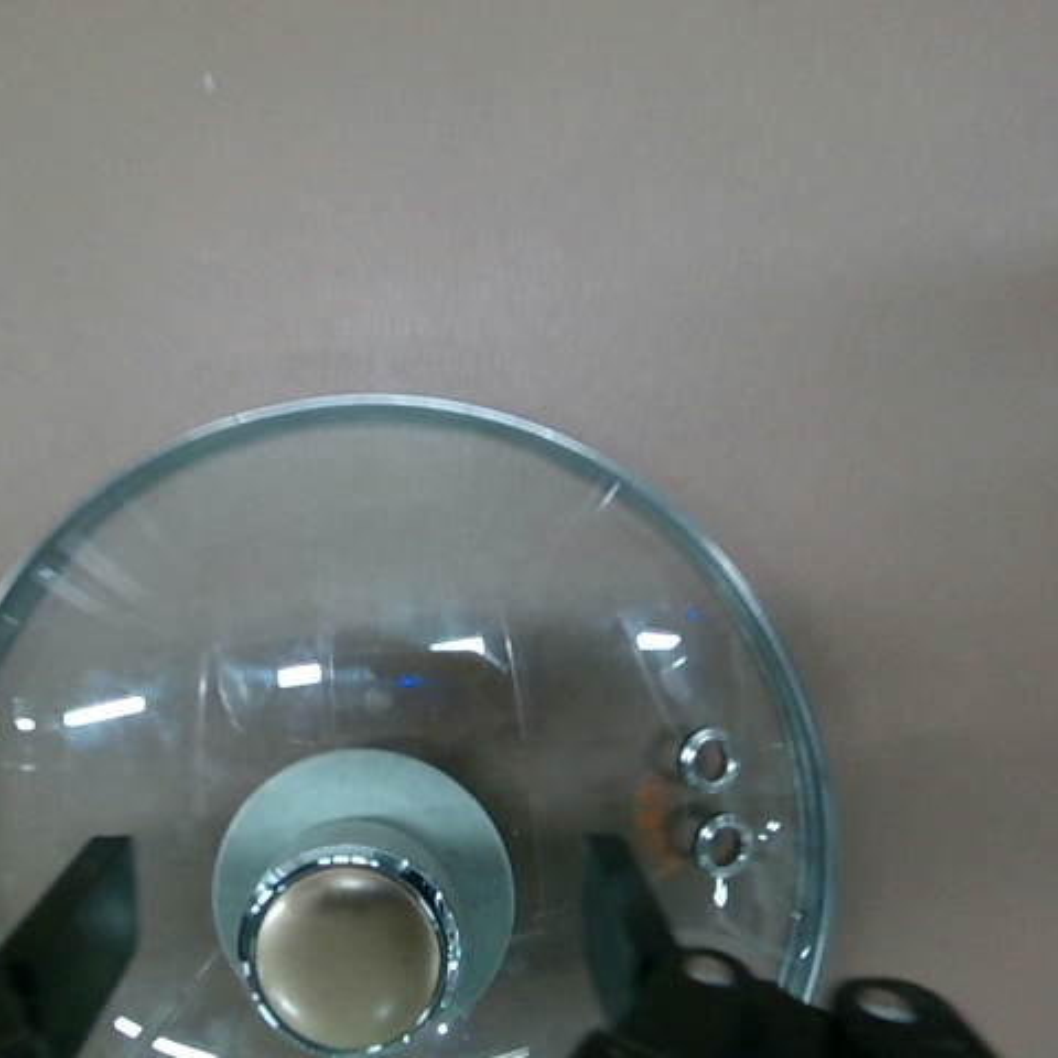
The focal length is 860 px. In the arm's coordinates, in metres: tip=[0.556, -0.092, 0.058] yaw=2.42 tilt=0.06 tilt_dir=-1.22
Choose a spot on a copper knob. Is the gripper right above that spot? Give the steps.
Copper knob: pixel (351, 955)
Where the gripper would land: (362, 847)
Offset right in the picture: about -0.002 m
Offset up in the picture: about -0.020 m
Picture right, in the arm's axes = (cos(yaw), sin(yaw)) = (cos(2.42), sin(2.42)) = (-0.751, 0.661)
Picture up, in the arm's axes = (-sin(yaw), cos(yaw)) = (-0.661, -0.751)
Move = offset right * picture right + offset up * picture up = -0.002 * (-0.751, 0.661) + (-0.020) * (-0.661, -0.751) = (0.015, 0.014) m
Goal = tip + move = (0.556, -0.092) + (0.015, 0.014) = (0.571, -0.078) m
Distance to move = sqrt(0.015^2 + 0.014^2) = 0.021 m
Lined up (within 0.02 m)? 0.021 >= 0.02, so no
